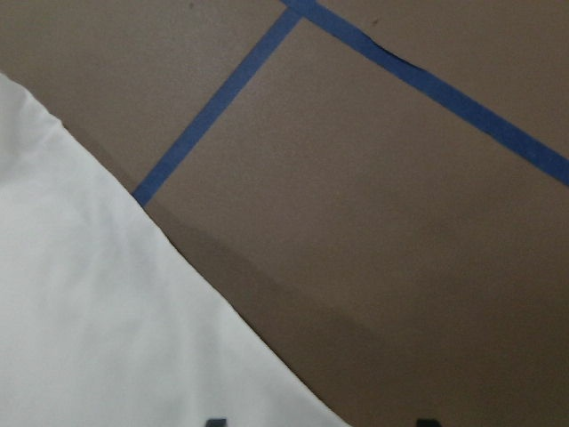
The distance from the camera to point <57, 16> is 242 mm.
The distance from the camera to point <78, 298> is 196 mm.
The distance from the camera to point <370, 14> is 201 mm.
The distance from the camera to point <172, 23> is 224 mm.
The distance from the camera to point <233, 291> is 187 mm.
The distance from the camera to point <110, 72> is 226 mm.
